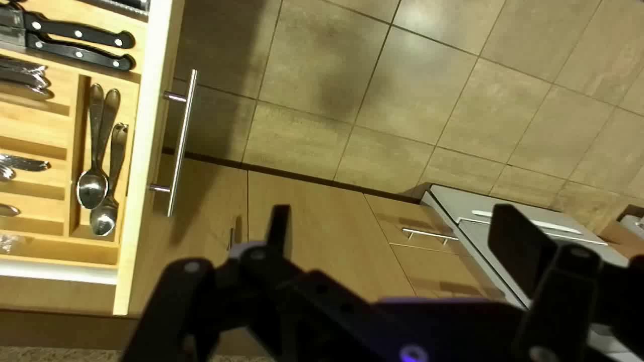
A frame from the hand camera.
> Measure the top drawer seen at (x=142, y=166) to the metal bar handle seen at (x=182, y=143), straight line.
6.0cm
> Measure the wooden utensil tray seen at (x=35, y=123) to the spot at pixel (x=344, y=67), straight line.
94.6cm
> Measure the spot at pixel (x=282, y=237) to the spot at pixel (x=369, y=143), straight line.
129.7cm
> Measure the spot at pixel (x=123, y=87) to the spot at pixel (x=153, y=151), straight line.
9.2cm
